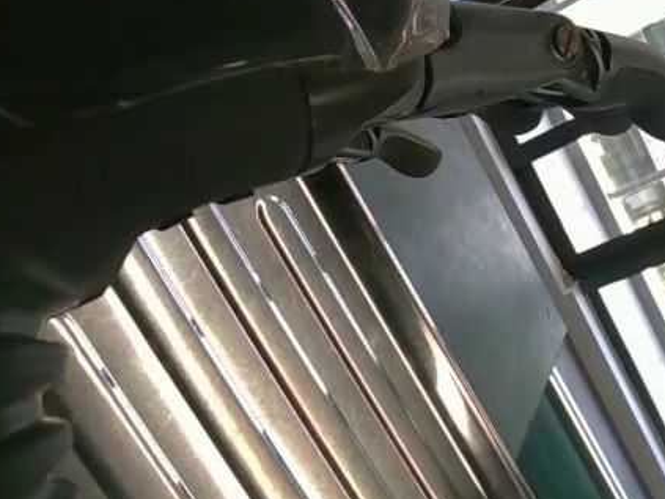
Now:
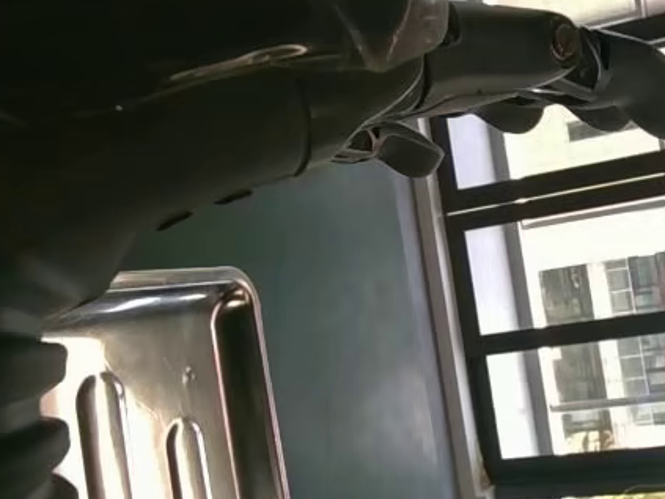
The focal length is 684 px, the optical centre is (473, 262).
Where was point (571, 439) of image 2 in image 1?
[636, 222]
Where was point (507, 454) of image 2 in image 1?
[580, 248]
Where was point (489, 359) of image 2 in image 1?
[535, 165]
